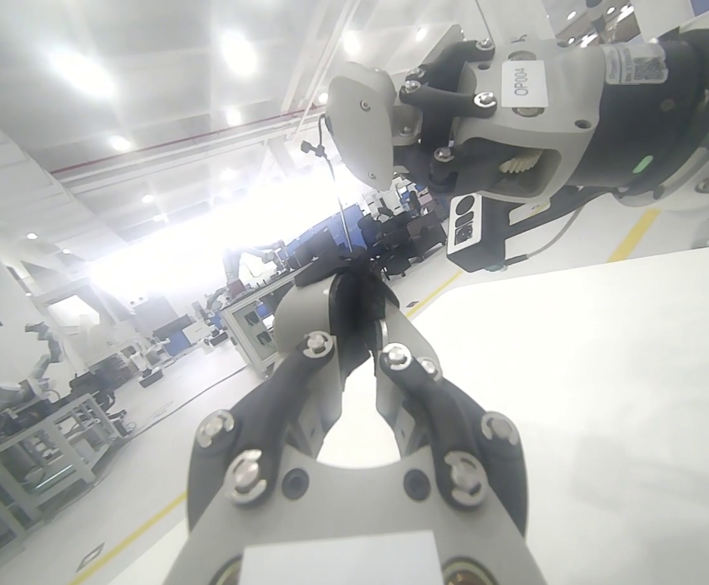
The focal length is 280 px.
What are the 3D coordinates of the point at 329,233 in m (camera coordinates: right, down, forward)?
(-0.299, -0.725, 3.391)

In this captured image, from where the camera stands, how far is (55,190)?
555.7 cm

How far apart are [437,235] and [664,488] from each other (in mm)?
4835

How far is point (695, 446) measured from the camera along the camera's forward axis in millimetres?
225

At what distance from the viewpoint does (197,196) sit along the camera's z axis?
24.557 feet

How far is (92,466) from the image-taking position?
3.103 meters

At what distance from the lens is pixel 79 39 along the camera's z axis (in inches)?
171.32

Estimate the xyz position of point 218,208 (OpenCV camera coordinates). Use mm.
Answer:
(-3499, -2194, 7321)

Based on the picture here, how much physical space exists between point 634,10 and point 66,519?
1076.0 centimetres

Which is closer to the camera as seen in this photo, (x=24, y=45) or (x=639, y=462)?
(x=639, y=462)

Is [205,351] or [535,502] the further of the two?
[205,351]

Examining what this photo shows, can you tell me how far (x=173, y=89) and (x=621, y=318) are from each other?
7.645m

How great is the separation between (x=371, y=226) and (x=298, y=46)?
457.9 cm

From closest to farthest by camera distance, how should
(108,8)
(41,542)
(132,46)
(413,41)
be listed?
(41,542) → (108,8) → (132,46) → (413,41)

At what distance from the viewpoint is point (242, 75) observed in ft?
19.366

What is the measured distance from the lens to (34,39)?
417.2 centimetres

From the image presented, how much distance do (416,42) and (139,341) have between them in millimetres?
9719

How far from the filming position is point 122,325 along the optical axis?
22.247 feet

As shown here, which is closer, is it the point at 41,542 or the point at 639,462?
the point at 639,462

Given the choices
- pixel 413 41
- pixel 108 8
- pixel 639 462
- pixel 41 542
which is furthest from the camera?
pixel 413 41

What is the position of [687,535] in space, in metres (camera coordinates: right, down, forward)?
(0.219, 0.159, 0.187)

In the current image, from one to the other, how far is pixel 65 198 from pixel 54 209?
31.5 centimetres

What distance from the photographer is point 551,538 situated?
0.223 m
